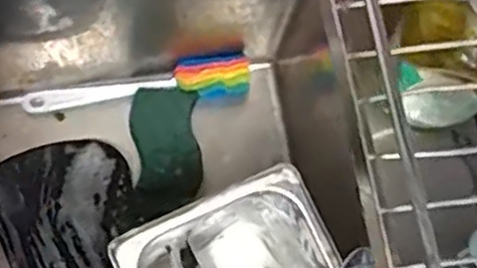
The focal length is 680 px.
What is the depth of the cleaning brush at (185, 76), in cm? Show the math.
Edge pixels: (21, 96), (252, 74)
Real span across the view ≈ 25.4 cm
Span in the image = √((252 - 21)² + (96 - 74)²) = 232 px
Distance = focal length × real span / span in the image = 680 × 25.4 / 232 = 74.4 cm
